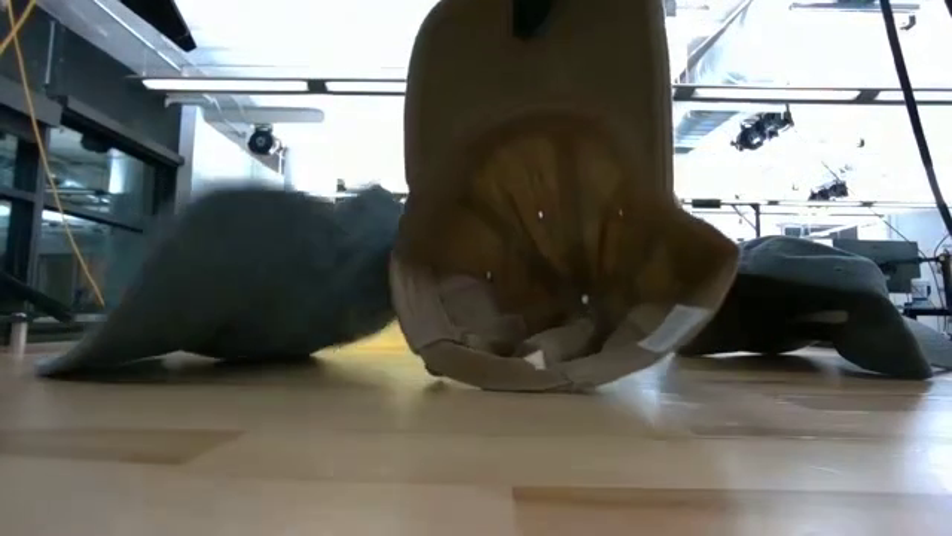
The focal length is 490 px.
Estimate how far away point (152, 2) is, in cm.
35.9
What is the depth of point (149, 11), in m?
0.360
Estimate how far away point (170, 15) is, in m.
0.368
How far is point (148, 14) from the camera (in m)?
0.361
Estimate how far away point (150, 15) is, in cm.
36.2
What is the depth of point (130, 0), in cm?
35.2
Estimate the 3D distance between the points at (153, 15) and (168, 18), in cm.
0.9
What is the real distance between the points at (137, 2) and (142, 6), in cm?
0.4
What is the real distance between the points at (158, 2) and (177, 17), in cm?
1.4
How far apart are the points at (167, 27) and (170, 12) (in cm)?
1.1
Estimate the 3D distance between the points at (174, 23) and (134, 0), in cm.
2.7
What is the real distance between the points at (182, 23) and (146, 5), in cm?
2.4
